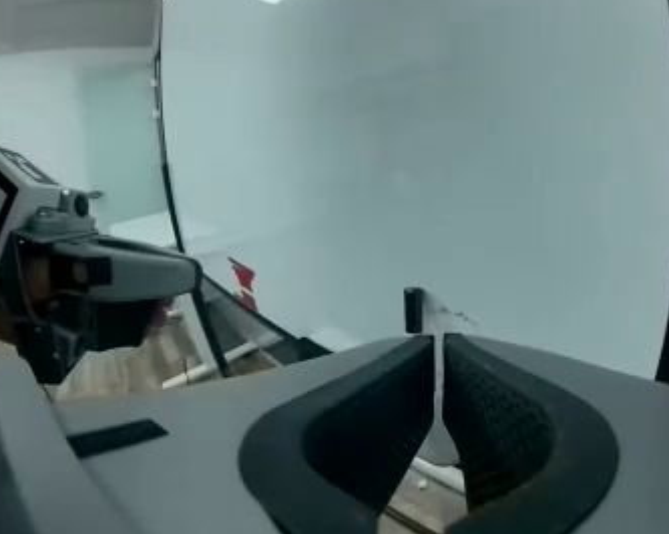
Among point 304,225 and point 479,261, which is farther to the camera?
point 304,225

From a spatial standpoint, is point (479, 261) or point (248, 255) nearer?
point (479, 261)

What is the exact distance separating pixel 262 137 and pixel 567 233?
0.39 metres

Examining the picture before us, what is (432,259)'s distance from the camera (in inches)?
9.54

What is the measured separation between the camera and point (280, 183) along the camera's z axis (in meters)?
0.40

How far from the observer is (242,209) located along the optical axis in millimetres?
531

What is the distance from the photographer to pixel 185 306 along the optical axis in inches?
67.40

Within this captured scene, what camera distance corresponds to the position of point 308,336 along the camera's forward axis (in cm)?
49.3

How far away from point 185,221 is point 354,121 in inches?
30.65

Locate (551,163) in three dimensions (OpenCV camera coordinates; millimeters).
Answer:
(124, -57, 138)

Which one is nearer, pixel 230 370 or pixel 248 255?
pixel 248 255

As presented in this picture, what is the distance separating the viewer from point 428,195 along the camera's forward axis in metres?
0.22

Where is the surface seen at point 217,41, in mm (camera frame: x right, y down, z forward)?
(-235, -368, 458)

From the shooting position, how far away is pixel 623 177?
108mm

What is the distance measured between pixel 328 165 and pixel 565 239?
0.771ft

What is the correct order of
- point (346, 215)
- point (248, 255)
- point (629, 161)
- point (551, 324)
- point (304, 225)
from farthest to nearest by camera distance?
point (248, 255)
point (304, 225)
point (346, 215)
point (551, 324)
point (629, 161)

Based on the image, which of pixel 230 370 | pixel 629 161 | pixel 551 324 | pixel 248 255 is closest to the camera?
pixel 629 161

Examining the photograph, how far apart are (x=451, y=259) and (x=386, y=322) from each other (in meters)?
0.12

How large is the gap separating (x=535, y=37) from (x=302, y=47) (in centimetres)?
25.2

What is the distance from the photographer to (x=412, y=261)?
0.26 metres

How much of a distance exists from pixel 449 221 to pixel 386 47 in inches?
5.96

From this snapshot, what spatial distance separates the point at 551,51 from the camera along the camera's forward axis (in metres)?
0.11

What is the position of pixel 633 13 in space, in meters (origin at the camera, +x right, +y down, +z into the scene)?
(0.143, -0.125, 0.065)
